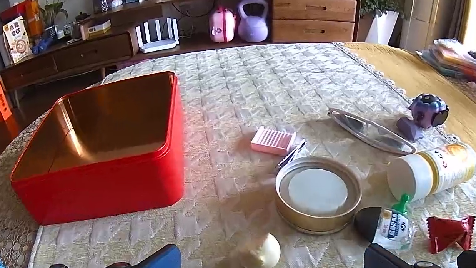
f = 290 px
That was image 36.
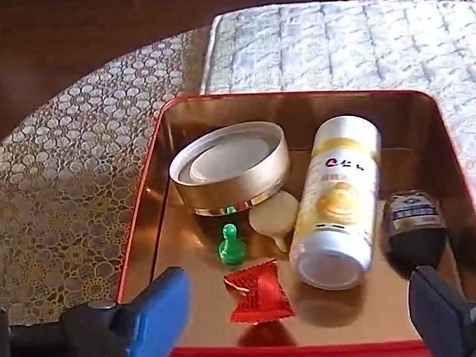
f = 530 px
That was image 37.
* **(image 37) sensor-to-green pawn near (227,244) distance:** 30.3 centimetres
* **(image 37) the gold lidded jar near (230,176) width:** 7.1 centimetres
